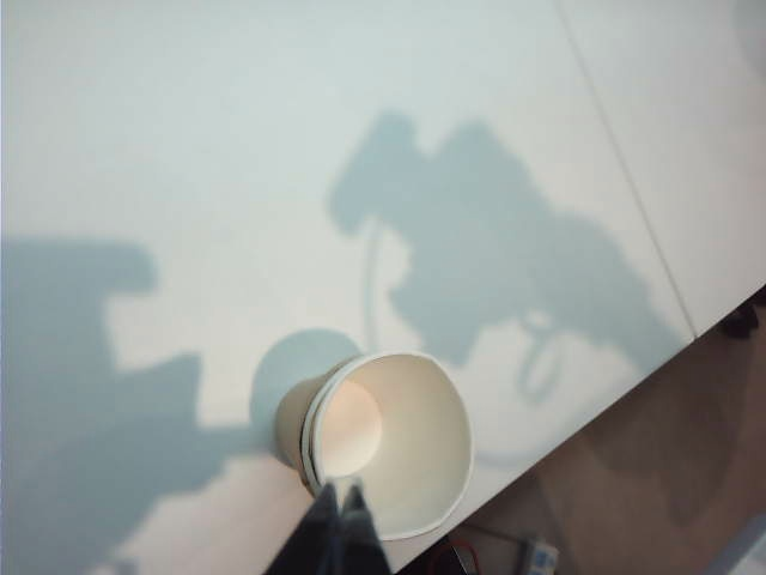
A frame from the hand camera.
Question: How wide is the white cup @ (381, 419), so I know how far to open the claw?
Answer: 2.9 in

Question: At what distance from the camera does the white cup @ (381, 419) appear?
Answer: 12.2 in

